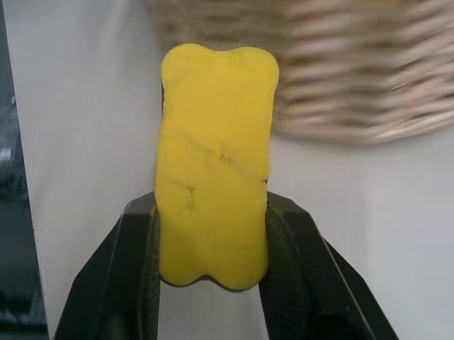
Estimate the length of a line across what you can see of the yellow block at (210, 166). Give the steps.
True span ≈ 2.8 cm
Endpoints: (156, 164), (268, 170)
Span in pixels = sqrt((268 - 156)^2 + (170 - 164)^2) = 112 px
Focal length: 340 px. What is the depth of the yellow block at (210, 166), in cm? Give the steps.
Depth = focal length * true span / span in pixels = 340 * 2.8 / 112 = 8.5 cm
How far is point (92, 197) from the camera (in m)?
0.198
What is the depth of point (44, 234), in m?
0.188
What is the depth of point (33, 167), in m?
0.217
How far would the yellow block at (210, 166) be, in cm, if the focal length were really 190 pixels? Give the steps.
Depth = focal length * true span / span in pixels = 190 * 2.8 / 112 = 4.8 cm
